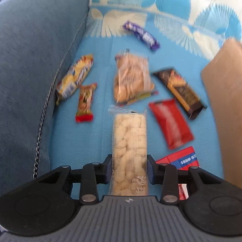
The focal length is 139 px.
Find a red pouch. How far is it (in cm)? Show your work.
Pixel: (171, 123)
Endpoints: (161, 100), (182, 145)
Span in pixels = √((182 - 161)² + (145 - 100)²) = 50 px
Actual span ≈ 7.9 cm
Depth = focal length · actual span / span in pixels = 139 · 7.9 / 50 = 22.0 cm
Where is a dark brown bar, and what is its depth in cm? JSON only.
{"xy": [181, 91], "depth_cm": 23.3}
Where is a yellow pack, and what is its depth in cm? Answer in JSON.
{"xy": [74, 76], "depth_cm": 20.9}
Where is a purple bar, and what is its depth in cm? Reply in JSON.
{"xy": [144, 37], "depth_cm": 28.1}
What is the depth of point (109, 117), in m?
0.206
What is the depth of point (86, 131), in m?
0.193
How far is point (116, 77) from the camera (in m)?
0.210
